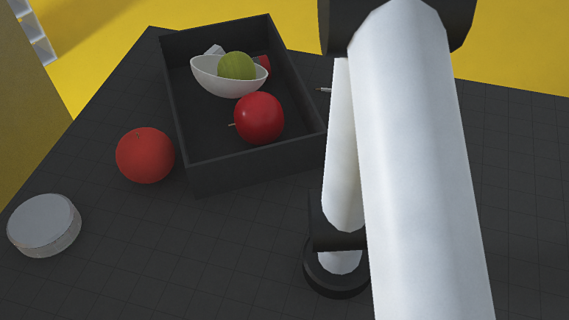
the can at (44,225) depth (from camera): 23.8 inches.
range to the spot at (492,270): 22.9 inches.
Euclidean distance the can at (44,225) to the bowl at (224,83): 12.0 inches.
the spot at (482,255) distance from lens: 8.0 inches.
estimated 3D distance, the spot at (433,122) to the spot at (276,55): 25.3 inches.
the bowl at (224,83) depth value: 26.3 inches.
larger camera distance the spot at (395,170) or the spot at (465,69): The spot at (465,69).
